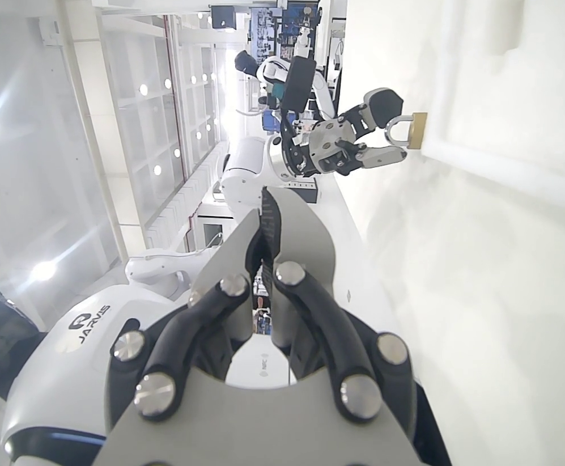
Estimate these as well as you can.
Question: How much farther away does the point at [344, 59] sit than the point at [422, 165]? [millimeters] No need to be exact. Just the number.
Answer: 421

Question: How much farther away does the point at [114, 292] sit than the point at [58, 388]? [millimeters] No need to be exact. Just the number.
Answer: 134

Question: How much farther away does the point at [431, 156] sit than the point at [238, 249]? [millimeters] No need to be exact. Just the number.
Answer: 169

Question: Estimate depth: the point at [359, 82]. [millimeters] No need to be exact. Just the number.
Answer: 658

